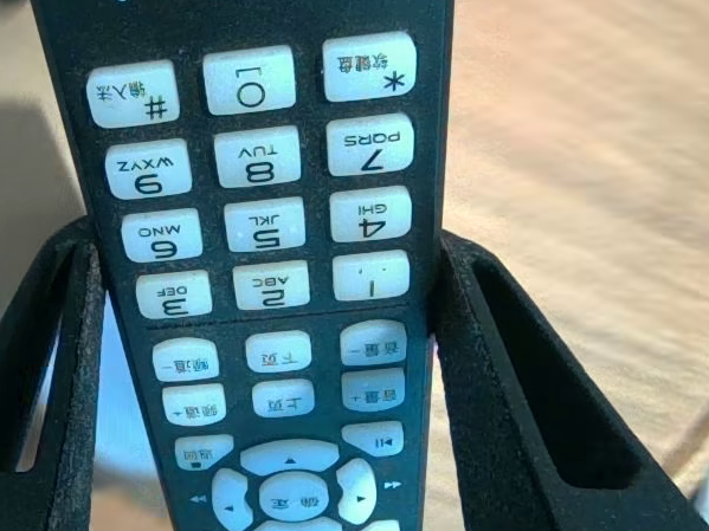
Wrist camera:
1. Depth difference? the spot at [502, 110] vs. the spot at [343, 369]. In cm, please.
around 22.2 centimeters
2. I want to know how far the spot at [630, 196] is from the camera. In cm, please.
around 35.8 centimeters
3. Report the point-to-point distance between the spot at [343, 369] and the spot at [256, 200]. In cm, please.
around 2.9 centimeters
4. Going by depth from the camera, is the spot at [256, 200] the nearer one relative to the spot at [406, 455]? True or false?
true
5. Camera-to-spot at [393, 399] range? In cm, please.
around 11.3 centimeters
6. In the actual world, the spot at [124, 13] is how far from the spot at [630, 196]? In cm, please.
around 31.0 centimeters
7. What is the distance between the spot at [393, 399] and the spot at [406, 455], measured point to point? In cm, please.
around 1.1 centimeters
